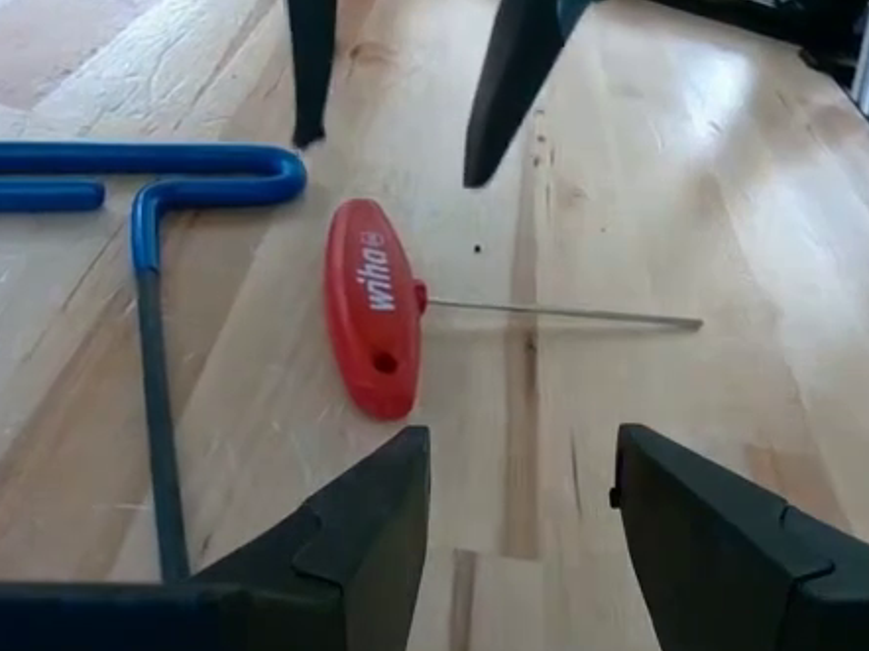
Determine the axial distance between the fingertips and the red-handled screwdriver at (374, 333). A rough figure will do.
5cm
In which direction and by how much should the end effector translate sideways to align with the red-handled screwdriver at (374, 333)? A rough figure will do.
Left 4cm
